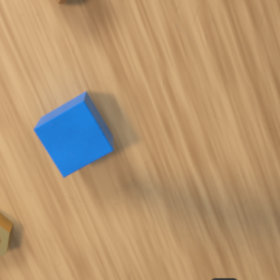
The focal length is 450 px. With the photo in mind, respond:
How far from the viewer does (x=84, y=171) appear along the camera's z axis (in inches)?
13.50

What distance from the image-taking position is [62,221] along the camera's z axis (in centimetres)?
35.3

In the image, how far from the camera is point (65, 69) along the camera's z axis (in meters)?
0.32

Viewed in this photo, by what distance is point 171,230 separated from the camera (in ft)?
1.19

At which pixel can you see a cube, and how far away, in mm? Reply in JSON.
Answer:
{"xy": [74, 134], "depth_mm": 295}

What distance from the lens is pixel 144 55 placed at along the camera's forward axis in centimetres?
32.4

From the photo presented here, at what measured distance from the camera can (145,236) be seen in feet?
1.18
